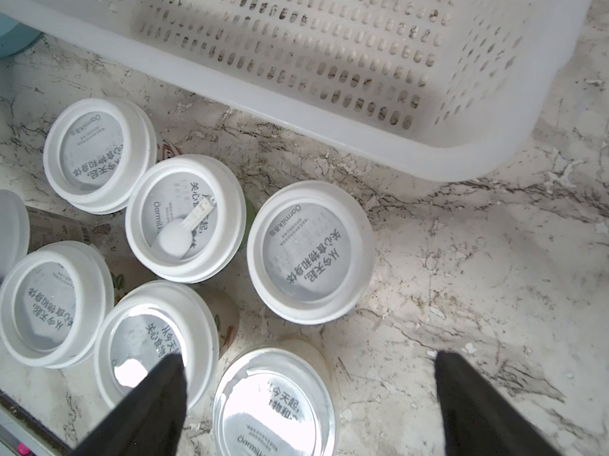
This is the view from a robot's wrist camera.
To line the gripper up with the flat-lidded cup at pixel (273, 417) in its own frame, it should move 17 mm to the left and 99 mm down.
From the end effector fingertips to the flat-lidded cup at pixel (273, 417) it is 112 mm.
